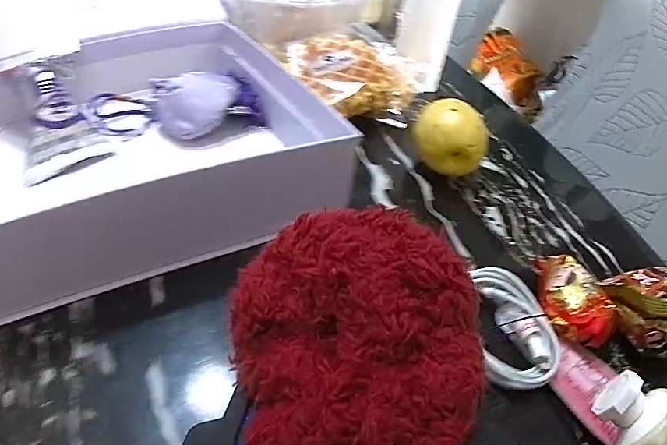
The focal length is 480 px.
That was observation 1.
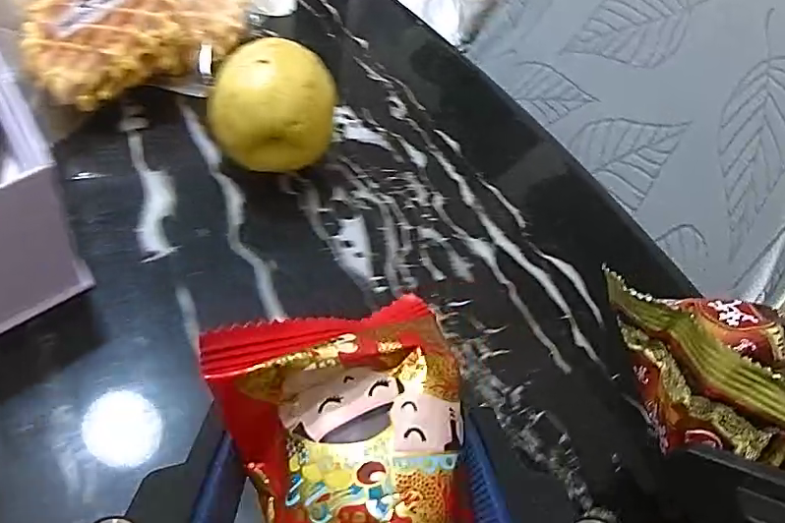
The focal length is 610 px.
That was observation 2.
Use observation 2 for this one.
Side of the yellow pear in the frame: left.
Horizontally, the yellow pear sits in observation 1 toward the right.
